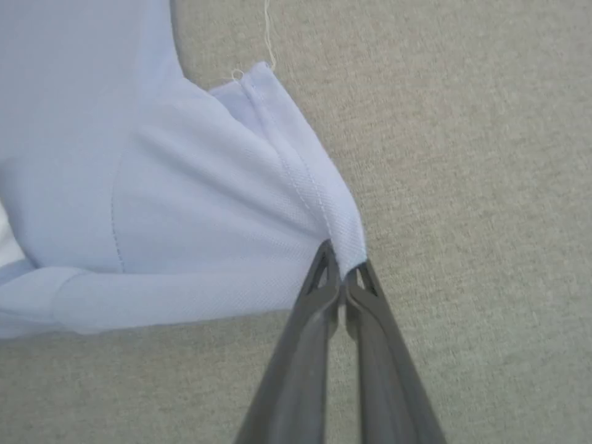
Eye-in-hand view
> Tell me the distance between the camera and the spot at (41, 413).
16.5 centimeters
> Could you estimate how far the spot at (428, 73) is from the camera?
16.0 centimeters
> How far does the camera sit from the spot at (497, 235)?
14.1 centimeters
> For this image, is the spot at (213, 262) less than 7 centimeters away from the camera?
nope
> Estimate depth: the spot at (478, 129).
15.1 centimeters
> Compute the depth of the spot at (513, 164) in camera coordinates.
14.4 centimeters
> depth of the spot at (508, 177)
14.4 centimeters
